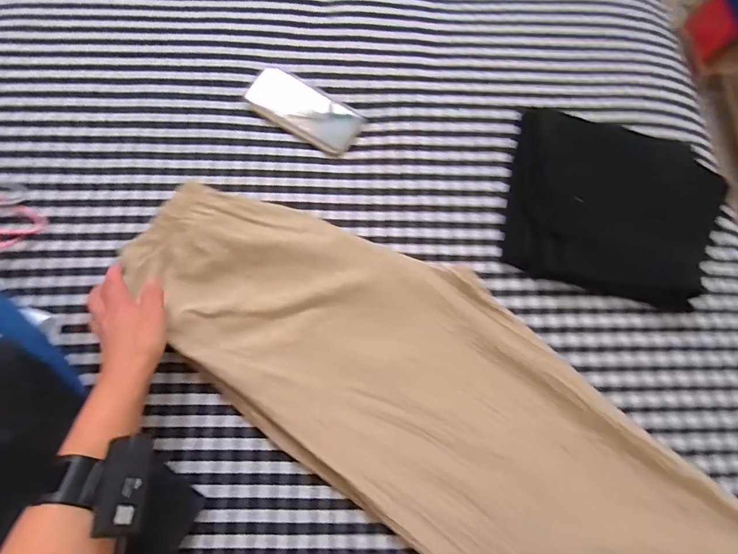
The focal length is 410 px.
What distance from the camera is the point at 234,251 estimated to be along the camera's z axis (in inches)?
19.89

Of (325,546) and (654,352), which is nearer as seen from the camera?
(325,546)

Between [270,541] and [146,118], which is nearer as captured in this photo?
[270,541]

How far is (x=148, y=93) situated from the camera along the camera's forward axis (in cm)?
60.8

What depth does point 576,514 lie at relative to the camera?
0.475 metres

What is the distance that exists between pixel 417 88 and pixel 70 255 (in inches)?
21.32

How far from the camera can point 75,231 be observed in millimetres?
550

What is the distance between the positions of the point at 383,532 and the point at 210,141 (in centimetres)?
55.2

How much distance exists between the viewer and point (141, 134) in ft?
1.925

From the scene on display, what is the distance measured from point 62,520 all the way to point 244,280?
28.0 centimetres

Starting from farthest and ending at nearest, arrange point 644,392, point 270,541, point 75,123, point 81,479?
point 75,123
point 644,392
point 270,541
point 81,479

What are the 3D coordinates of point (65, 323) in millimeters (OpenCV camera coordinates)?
(-381, 58, 511)

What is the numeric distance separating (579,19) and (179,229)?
2.321 feet

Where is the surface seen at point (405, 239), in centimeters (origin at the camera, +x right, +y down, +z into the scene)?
(5.0, -5.1, 55.8)

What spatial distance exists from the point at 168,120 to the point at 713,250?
2.577ft

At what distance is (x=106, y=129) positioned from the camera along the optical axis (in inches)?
22.95

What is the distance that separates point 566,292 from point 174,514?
0.534m

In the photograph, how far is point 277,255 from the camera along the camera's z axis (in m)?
0.519

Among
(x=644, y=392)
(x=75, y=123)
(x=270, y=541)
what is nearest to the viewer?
(x=270, y=541)

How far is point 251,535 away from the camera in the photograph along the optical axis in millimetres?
448

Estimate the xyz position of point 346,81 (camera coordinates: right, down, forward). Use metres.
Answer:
(-0.034, -0.299, 0.626)

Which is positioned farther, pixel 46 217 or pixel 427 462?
pixel 46 217

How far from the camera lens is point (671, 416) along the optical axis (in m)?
0.499
